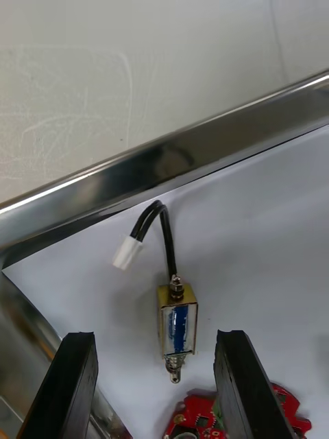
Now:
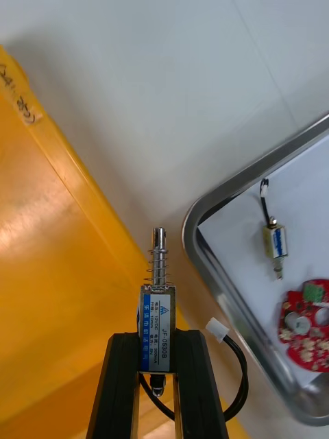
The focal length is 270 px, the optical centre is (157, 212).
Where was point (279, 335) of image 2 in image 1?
out of view
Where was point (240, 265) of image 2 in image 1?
[105, 346]
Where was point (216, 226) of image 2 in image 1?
[56, 271]
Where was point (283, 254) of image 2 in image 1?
[185, 350]
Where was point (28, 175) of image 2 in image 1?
out of view
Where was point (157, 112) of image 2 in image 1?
out of view
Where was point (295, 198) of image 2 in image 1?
[240, 240]
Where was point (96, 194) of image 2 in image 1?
out of view
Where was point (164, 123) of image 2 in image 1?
out of view
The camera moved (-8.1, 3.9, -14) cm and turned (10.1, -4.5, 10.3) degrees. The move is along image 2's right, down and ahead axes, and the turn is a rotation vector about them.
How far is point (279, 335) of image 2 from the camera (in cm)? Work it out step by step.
Same point in image 1: out of view, so can't triangulate
Estimated depth ~ 25.9 cm
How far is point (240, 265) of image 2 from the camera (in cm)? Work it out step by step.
Same point in image 1: (105, 346)
Lens distortion: small
Corrected for the turn = (105, 346) rotated by (-10.1, 4.5, -10.3) degrees = (154, 416)
Disparity in y = 416 - 265 = 151 px
Pixels from centre = 416 - 212 = 204 px
Depth = (focal length * move down - pixels from centre * move ahead) / disparity = (270 * 3.9 - 204 * (-14)) / 151 = (1053 - (-2856)) / 151 = 3909 / 151 = 25.9 cm
